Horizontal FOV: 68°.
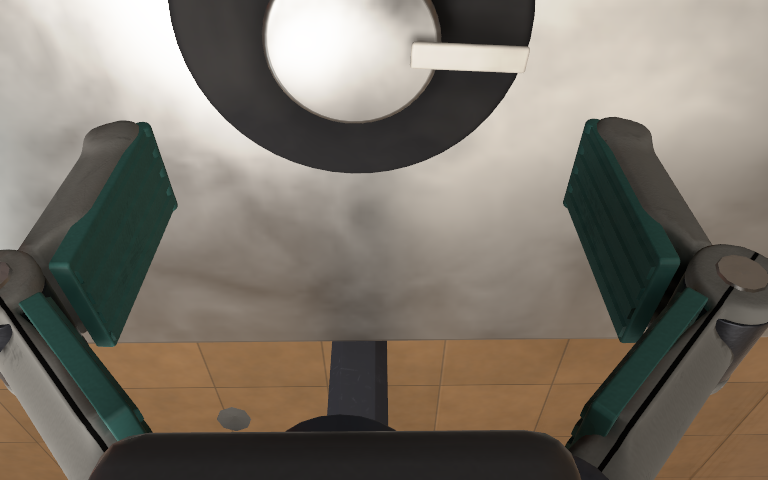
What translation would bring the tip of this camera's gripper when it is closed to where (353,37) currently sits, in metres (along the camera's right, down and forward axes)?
(-0.005, -0.039, 0.027)

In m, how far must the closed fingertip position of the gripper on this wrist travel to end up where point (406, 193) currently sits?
0.12

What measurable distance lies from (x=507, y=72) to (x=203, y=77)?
95 mm

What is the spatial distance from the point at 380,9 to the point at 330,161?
6.2 cm

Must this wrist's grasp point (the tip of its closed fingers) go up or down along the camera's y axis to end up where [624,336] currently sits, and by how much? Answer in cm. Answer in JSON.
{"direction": "down", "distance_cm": 3.7}

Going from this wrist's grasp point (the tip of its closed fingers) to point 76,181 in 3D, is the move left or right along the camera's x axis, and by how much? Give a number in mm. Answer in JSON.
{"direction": "left", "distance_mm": 56}

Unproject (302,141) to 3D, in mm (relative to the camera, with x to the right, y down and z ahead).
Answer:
(-28, -34, 199)

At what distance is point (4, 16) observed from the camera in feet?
0.64

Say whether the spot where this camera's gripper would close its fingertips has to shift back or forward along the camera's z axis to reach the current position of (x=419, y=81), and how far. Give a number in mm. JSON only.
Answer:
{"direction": "forward", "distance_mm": 37}

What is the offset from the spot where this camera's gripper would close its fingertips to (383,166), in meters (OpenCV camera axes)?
(0.003, -0.008, 0.071)

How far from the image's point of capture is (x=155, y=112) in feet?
0.73

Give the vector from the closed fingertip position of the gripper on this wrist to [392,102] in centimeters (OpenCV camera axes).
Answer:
(0.6, -2.4, 4.2)

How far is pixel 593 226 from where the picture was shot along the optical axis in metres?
0.12

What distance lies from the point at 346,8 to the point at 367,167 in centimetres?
6.3

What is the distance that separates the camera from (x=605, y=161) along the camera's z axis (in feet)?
0.38

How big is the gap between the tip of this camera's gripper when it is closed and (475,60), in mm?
53

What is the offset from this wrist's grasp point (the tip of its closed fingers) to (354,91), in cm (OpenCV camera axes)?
(-0.6, -2.7, 3.9)

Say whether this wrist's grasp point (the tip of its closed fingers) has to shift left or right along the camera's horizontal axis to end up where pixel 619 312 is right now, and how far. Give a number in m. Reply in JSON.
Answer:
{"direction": "right", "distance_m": 0.049}

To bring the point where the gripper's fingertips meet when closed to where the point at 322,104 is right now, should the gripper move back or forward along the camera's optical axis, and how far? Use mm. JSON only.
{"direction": "forward", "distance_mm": 42}

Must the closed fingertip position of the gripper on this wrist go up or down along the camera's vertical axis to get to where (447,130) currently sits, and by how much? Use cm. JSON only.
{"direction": "up", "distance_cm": 1.9}
